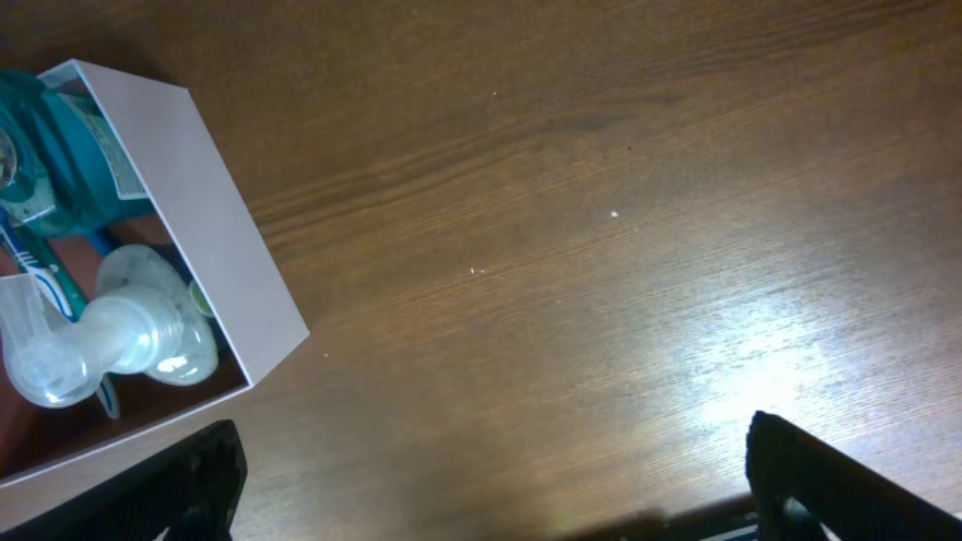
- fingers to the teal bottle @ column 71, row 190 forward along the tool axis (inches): 6
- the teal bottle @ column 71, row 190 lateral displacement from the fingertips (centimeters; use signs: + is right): -19
